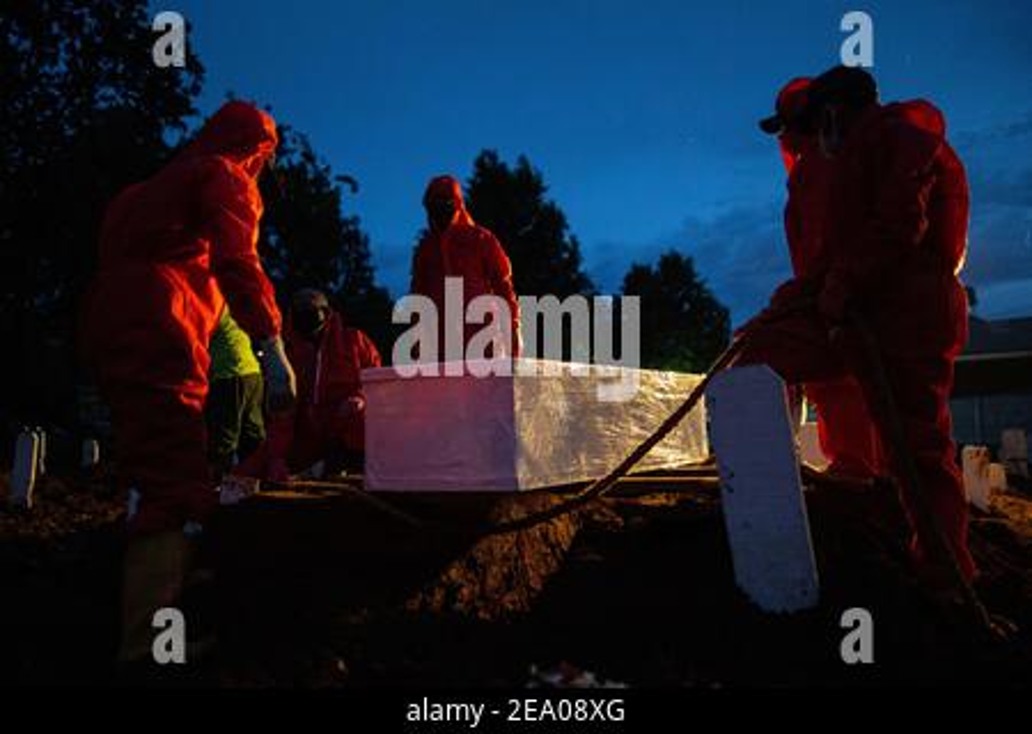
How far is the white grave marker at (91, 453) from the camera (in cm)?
907.8
